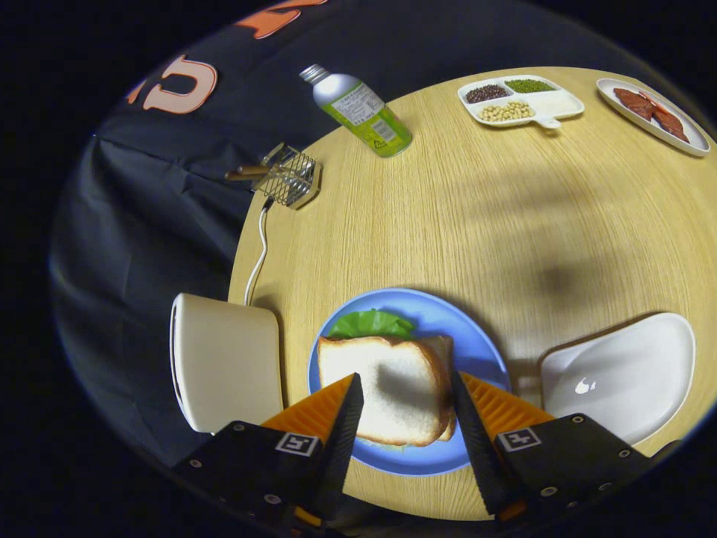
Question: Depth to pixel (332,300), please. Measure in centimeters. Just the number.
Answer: 30.5

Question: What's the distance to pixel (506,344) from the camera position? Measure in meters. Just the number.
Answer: 0.161

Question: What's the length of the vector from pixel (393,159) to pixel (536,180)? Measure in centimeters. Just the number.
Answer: 20.4

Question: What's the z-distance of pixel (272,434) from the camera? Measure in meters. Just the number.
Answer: 0.069

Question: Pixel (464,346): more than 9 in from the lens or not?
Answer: no

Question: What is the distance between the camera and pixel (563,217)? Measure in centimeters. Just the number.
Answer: 15.0

